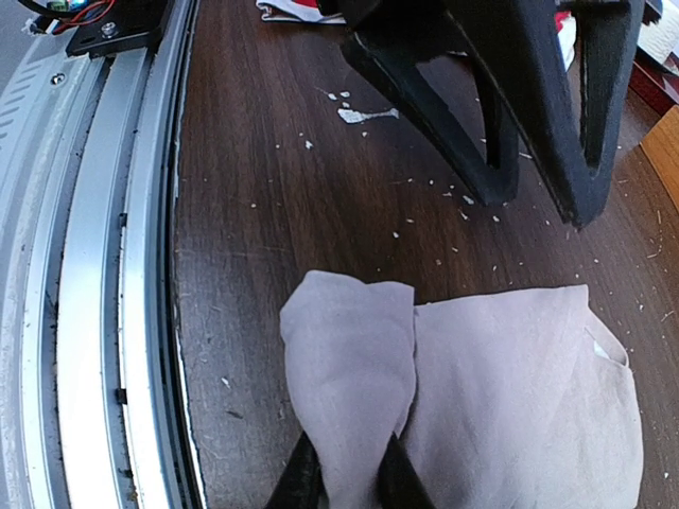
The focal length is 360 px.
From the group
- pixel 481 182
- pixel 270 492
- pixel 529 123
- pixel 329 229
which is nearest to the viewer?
pixel 529 123

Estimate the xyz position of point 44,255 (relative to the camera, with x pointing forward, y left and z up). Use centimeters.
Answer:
(11.4, 12.5, -0.1)

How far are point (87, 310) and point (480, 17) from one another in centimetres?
14.9

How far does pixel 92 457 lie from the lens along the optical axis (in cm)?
8.8

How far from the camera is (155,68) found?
17.1cm

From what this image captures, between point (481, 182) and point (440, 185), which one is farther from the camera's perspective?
point (440, 185)

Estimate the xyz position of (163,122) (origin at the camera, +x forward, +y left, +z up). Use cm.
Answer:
(15.4, 8.9, 6.4)

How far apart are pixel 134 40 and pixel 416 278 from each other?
8.49 inches

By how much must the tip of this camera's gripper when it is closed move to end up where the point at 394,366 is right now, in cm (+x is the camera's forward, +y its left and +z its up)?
(0.1, -1.2, 2.4)

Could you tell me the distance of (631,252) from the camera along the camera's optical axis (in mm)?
162

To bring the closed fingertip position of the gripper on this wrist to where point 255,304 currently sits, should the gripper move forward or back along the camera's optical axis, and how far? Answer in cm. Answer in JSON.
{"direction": "forward", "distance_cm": 3.1}

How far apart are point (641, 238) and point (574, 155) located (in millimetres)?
154

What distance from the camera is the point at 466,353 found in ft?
0.362

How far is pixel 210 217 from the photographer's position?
0.444ft

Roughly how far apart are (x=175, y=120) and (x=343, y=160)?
0.087 metres

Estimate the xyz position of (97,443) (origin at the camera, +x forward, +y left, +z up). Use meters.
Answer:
(0.090, 0.084, -0.065)

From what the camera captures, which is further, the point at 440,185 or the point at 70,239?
the point at 440,185

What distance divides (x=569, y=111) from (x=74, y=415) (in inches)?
6.89

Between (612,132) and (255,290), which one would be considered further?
(255,290)

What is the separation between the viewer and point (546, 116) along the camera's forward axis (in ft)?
0.222

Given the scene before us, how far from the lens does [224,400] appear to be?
0.350 ft

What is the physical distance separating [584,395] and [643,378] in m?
0.062

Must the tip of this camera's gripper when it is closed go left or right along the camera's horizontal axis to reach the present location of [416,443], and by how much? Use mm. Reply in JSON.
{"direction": "right", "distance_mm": 19}

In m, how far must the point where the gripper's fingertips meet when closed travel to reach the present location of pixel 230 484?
0.043

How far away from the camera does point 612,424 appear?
101 millimetres

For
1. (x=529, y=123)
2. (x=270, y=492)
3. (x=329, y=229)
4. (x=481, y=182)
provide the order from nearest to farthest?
(x=529, y=123), (x=270, y=492), (x=481, y=182), (x=329, y=229)

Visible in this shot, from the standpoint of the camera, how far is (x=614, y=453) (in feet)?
0.311
